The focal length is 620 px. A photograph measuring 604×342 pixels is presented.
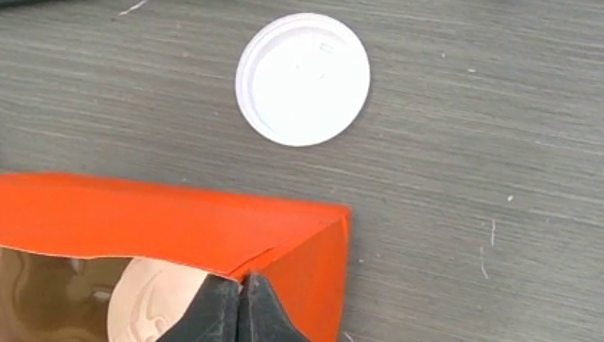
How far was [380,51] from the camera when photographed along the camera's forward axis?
1.472ft

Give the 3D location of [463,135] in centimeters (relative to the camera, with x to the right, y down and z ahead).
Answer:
(10.7, -2.3, 42.6)

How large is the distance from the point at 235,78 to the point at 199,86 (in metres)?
0.03

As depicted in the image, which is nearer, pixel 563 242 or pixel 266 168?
pixel 563 242

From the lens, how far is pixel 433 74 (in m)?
0.44

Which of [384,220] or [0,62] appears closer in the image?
[384,220]

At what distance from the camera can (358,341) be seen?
400mm

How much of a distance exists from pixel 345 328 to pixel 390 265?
50mm

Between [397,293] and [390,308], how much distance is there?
10 mm

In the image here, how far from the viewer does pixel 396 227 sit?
0.41 metres

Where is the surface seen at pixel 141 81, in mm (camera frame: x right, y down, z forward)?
(-121, -67, 466)

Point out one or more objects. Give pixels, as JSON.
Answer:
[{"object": "orange paper bag", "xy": [79, 214]}]

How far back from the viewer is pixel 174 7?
47.8 centimetres

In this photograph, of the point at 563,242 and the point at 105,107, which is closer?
the point at 563,242

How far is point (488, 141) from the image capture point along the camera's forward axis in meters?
0.42

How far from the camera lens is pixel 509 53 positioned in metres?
0.44

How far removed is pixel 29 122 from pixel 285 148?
0.664 feet

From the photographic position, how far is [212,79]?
1.507 feet
